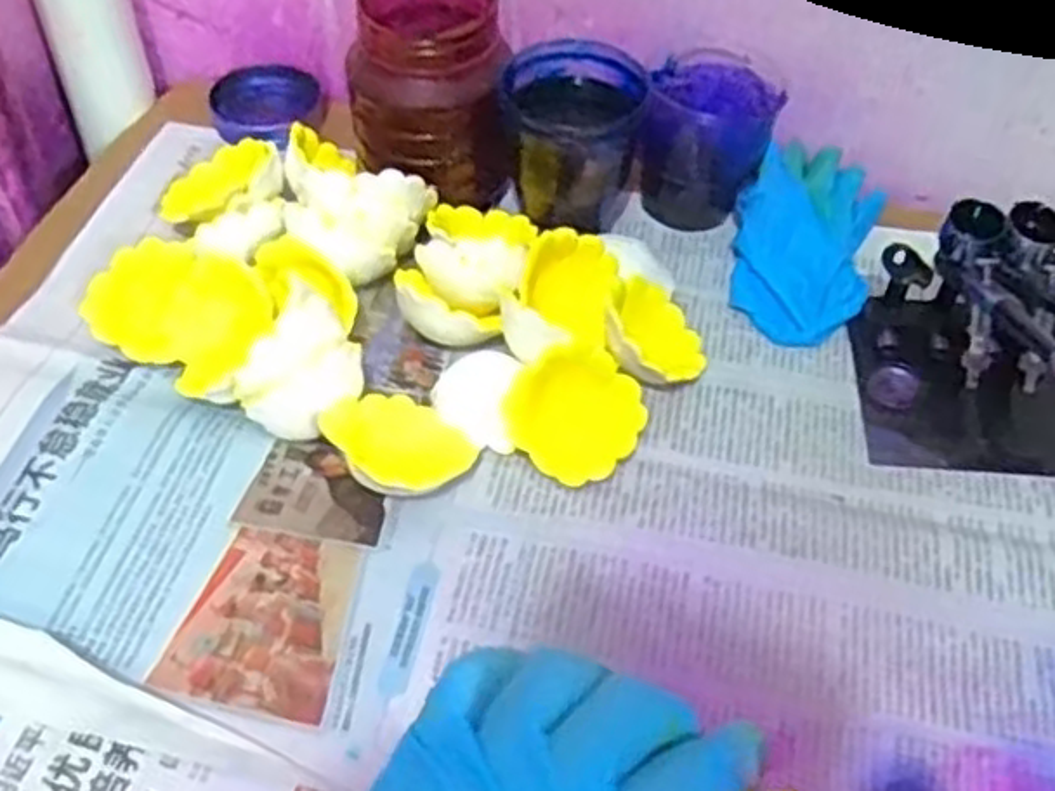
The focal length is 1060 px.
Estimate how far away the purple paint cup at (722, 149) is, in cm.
56.7
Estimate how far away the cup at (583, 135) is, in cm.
54.1
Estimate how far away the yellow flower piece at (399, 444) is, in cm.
45.0
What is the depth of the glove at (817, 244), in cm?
54.6
